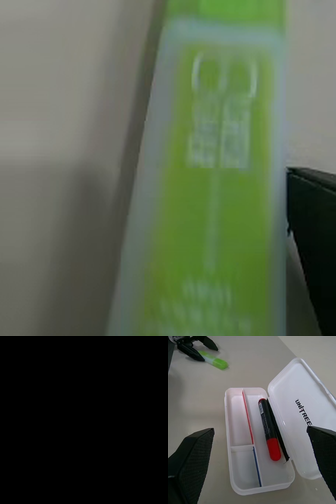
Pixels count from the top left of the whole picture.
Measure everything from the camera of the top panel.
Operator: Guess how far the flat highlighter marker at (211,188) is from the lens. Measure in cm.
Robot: 9.4 cm.
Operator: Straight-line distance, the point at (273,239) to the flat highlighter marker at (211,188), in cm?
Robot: 1.2 cm.
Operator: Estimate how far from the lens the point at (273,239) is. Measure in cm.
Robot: 9.2 cm.
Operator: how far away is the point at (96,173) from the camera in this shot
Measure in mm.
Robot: 112 mm.
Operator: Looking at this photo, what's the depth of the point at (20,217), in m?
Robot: 0.103 m.
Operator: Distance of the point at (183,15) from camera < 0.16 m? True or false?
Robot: True.
